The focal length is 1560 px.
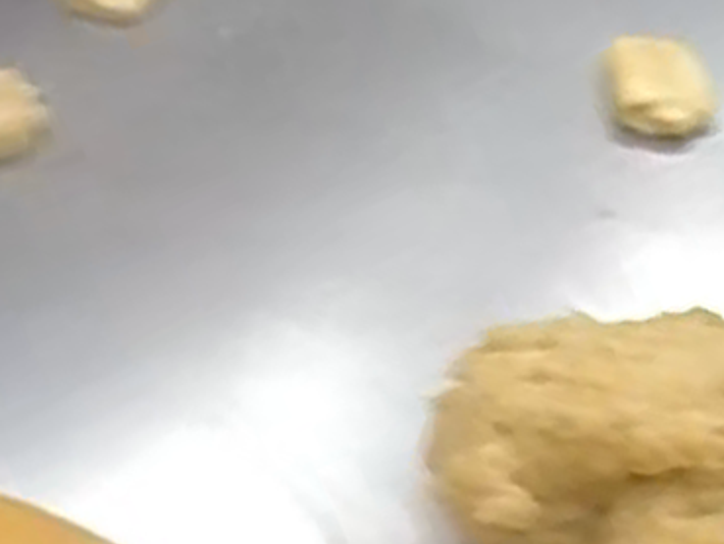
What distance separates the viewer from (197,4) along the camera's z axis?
2.172 ft

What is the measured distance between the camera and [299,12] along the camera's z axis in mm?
655

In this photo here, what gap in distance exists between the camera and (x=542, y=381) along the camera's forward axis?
0.443m

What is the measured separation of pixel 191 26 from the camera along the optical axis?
2.150ft

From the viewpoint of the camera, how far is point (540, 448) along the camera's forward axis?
434mm

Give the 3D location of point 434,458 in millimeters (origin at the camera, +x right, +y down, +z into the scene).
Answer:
(21, 55, 461)

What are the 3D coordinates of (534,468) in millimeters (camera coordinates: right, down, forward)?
(48, 55, 435)

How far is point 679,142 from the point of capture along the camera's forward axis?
1.910ft

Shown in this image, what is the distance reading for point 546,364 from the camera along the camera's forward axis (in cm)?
44.8

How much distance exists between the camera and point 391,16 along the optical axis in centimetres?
65.0

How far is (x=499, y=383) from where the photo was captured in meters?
0.448
